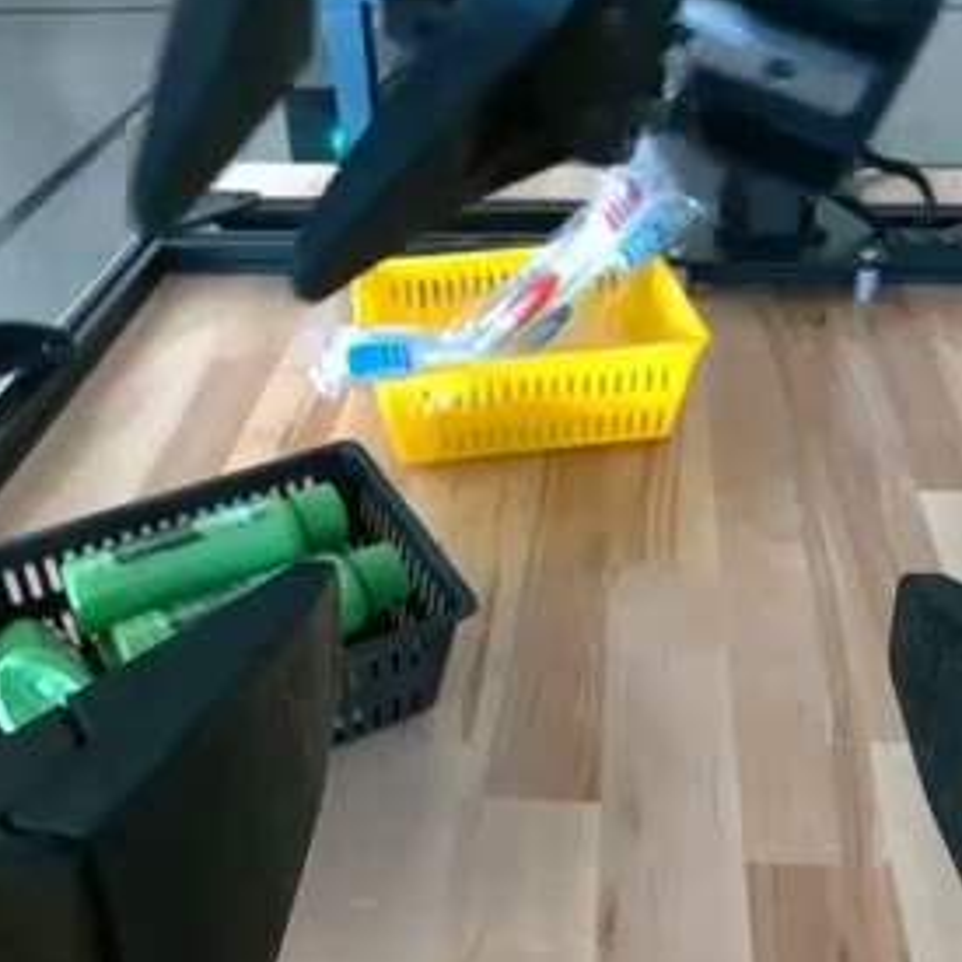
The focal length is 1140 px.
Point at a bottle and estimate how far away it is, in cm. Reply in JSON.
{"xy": [257, 536], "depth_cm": 39.4}
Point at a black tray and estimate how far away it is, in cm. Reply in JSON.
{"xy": [1, 578], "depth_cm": 39.1}
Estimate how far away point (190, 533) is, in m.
0.396
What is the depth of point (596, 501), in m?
0.493
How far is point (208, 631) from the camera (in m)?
0.090
